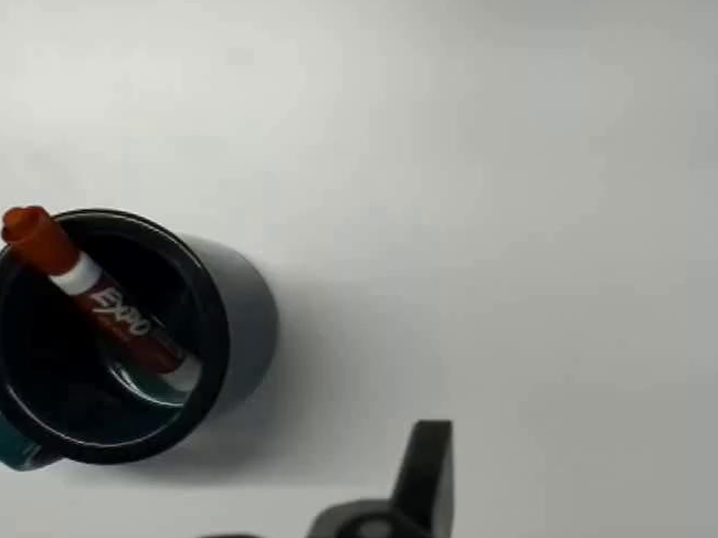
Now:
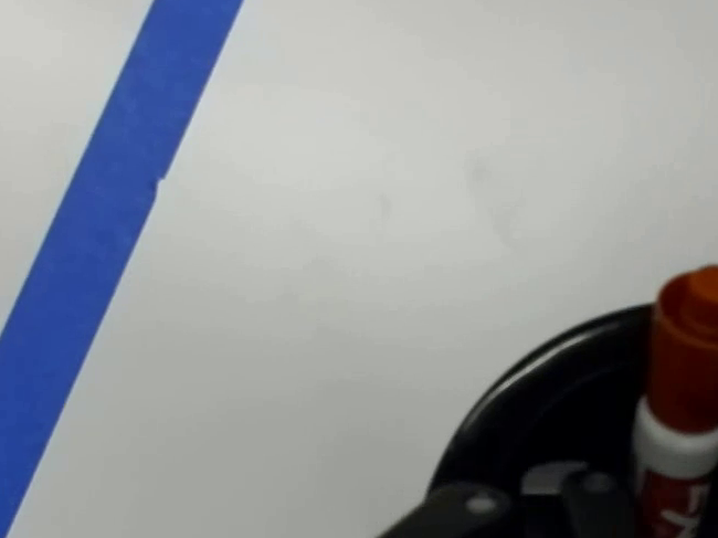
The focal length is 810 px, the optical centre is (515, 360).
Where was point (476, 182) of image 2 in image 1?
[38, 165]
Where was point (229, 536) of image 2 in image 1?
out of view
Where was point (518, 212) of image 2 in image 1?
[67, 173]
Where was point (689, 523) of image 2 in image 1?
[116, 309]
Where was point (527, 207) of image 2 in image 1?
[71, 168]
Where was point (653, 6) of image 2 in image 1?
[93, 19]
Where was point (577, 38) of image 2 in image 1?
[58, 57]
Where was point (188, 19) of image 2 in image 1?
out of view
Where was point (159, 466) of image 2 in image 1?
out of view
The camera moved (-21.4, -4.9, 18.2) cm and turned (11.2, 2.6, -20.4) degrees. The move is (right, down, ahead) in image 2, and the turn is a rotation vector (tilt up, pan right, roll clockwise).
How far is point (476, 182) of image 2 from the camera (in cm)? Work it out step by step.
In image 1: (38, 165)
Lens distortion: small
With the camera's turn undone = (38, 165) rotated by (-11.2, -2.6, 20.4) degrees = (81, 165)
Parallax in x = 81 - 476 = -395 px
Pixels from centre = 81 - 515 = -434 px
Depth = (focal length * move right - pixels from centre * move ahead) / parallax = (810 * (-21.4) - (-434) * 18.2) / (-395) = (-17334 - (-7898.8)) / (-395) = -9435.2 / (-395) = 23.9 cm
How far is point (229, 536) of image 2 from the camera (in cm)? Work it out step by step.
In image 1: out of view, so can't triangulate
Depth by eye ≈ 22.4 cm
